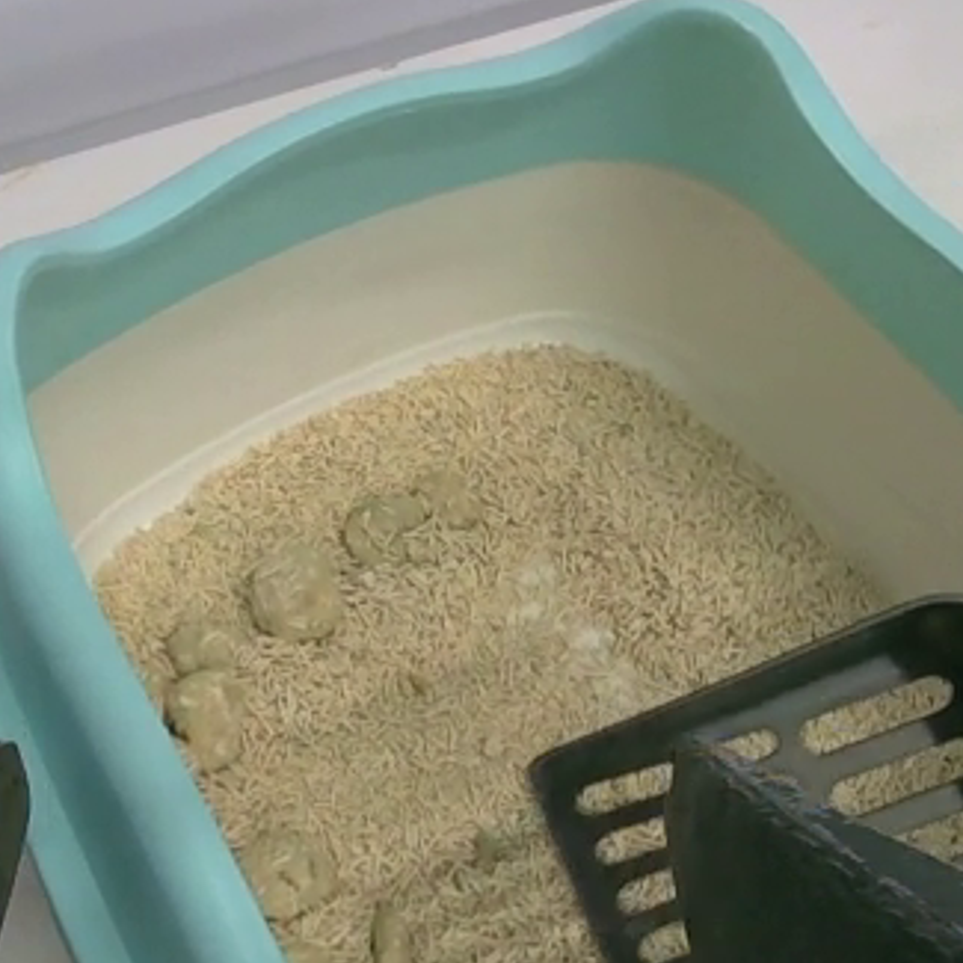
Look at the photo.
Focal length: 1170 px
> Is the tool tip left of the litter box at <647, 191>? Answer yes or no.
Yes.
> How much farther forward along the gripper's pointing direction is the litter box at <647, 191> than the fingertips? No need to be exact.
31 centimetres.
